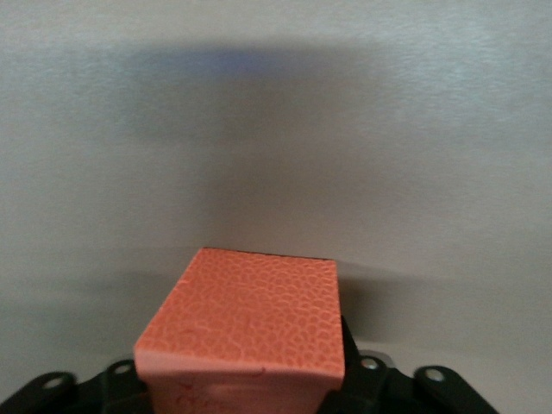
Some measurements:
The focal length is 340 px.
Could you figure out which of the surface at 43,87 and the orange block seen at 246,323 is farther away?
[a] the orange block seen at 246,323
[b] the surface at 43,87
[b] the surface at 43,87
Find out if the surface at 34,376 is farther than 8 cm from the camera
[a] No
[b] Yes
[b] Yes
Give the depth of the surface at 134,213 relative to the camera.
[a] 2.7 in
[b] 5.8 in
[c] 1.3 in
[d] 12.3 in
[b] 5.8 in
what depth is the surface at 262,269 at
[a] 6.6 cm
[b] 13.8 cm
[b] 13.8 cm
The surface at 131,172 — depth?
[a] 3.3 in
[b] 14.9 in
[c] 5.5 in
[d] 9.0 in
[c] 5.5 in
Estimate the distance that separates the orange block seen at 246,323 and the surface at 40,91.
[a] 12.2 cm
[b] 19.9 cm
[a] 12.2 cm
